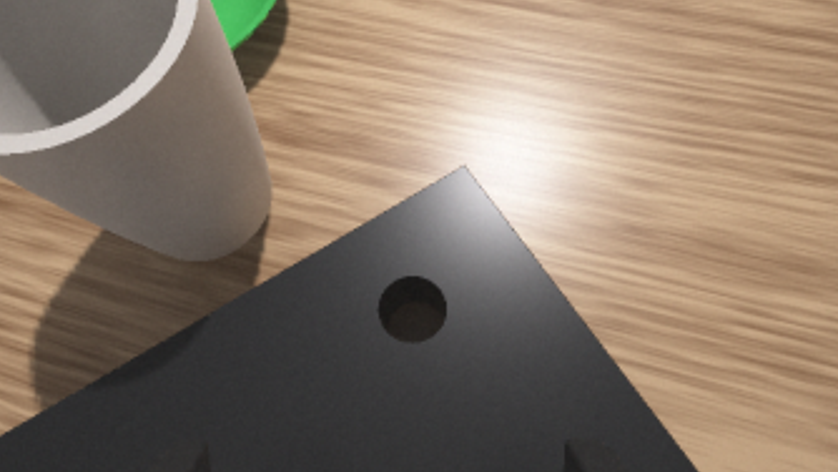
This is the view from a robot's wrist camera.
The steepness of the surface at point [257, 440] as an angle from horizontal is 0°.
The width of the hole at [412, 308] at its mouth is 2.0 cm.
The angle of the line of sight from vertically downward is 22°.
